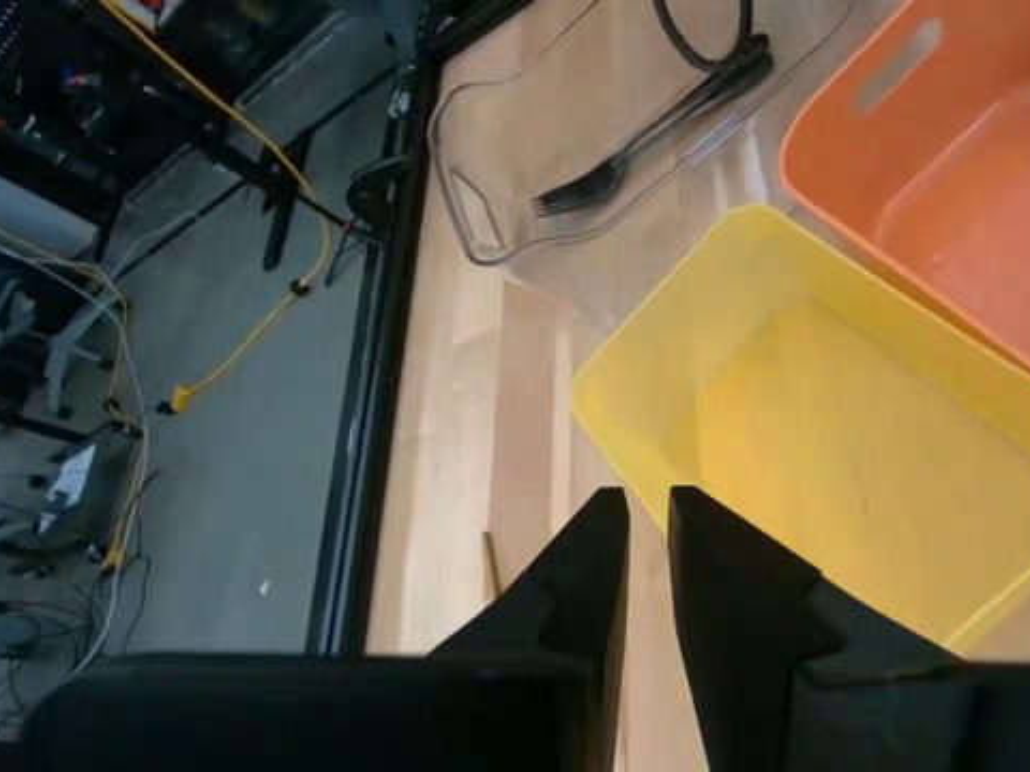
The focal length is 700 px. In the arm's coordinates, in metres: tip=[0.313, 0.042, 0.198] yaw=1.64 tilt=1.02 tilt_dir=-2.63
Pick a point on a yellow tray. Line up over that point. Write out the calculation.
Yellow tray: pixel (855, 429)
Where the gripper would land: (927, 676)
Offset right in the image ≈ -0.006 m
Offset up in the image ≈ 0.104 m
Image right, in the arm's axes = (cos(yaw), sin(yaw)) = (cos(1.64), sin(1.64)) = (-0.069, 0.998)
Image up, in the arm's axes = (-sin(yaw), cos(yaw)) = (-0.998, -0.069)
Move = offset right × image right + offset up × image up = -0.006 × (-0.069, 0.998) + 0.104 × (-0.998, -0.069) = (-0.103, -0.013) m
New position = tip + move = (0.313, 0.042) + (-0.103, -0.013) = (0.210, 0.029) m
Length of the move = √((-0.103)² + (-0.013)²) = 0.104 m
Lined up before the move (within 0.02 m)? 0.104 ≥ 0.02, so no
